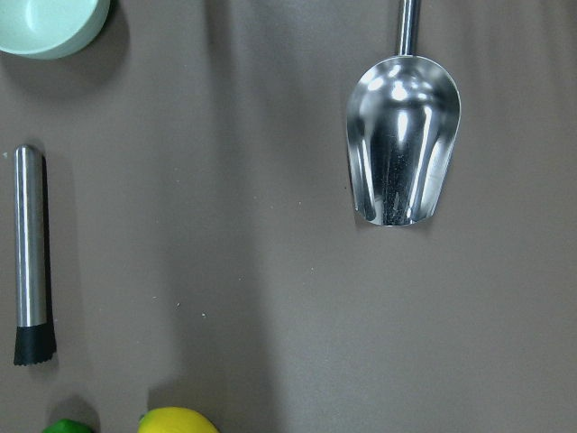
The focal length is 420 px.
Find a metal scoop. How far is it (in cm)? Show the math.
Location: (403, 107)
Edge pixels: (347, 112), (460, 112)
Apparent span = 460 - 347 = 113 px
True span ≈ 9.4 cm
Distance from the camera = focal length × true span / apparent span = 420 × 9.4 / 113 = 34.9 cm
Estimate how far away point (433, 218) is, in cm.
38.8
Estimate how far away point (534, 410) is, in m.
0.378
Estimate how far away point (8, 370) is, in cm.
40.9
